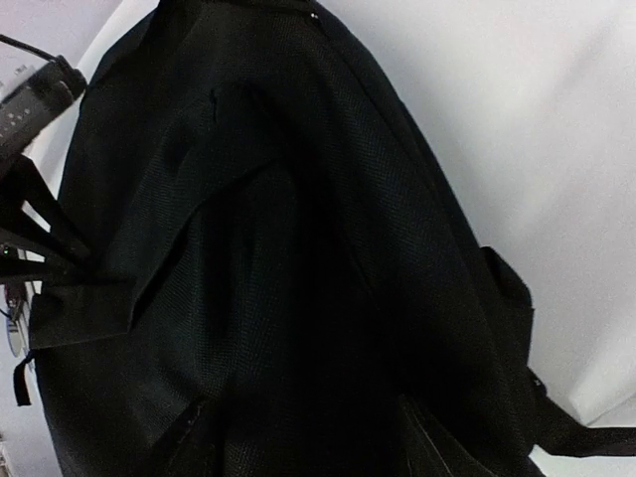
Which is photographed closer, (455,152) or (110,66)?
(455,152)

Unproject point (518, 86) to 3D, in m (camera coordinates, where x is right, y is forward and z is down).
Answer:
(0.131, 0.174, -0.096)

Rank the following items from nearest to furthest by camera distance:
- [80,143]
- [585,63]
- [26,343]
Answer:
[585,63] → [80,143] → [26,343]

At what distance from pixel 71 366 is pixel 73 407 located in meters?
0.028

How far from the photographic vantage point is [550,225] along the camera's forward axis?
16.2 centimetres

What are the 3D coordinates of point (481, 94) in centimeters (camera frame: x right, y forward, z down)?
(10.7, 18.4, -9.1)

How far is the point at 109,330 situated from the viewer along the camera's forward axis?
0.533 feet

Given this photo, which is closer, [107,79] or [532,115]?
[532,115]

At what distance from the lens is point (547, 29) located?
0.165 meters

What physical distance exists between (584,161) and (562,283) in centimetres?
7.4

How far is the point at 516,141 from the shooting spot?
174mm

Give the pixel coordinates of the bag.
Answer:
(298, 248)

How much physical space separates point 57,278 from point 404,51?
0.281 m

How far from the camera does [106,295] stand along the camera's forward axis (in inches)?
6.69

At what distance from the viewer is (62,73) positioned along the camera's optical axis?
10.8 cm

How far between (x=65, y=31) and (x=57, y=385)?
54.4cm

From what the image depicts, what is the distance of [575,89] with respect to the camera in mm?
157

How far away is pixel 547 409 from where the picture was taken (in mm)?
142
